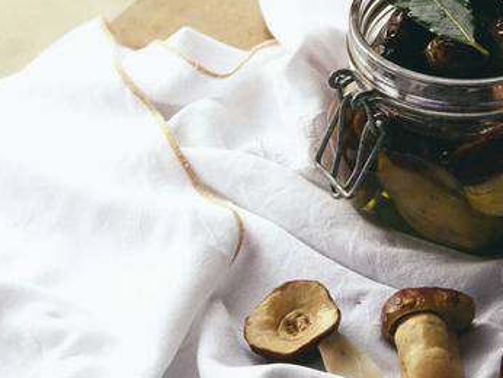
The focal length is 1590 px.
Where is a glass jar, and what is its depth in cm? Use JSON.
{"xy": [479, 122], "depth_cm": 61.3}
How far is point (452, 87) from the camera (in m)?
0.601
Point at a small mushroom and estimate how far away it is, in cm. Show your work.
Location: (306, 332)
Opposite edges: (258, 304), (380, 372)
Size in pixels = √((380 − 258)² + (372 − 304)²) = 140 px
Physical size ≈ 5.4 cm
Distance = focal length × physical size / size in pixels = 1590 × 5.4 / 140 = 61.3 cm
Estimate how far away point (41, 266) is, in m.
0.639
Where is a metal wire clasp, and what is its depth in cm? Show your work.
Location: (339, 137)
Opposite edges: (346, 198), (352, 71)
Size in pixels = √((352 − 346)² + (198 − 71)²) = 127 px
Physical size ≈ 5.0 cm
Distance = focal length × physical size / size in pixels = 1590 × 5.0 / 127 = 62.6 cm
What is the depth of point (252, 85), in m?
0.732
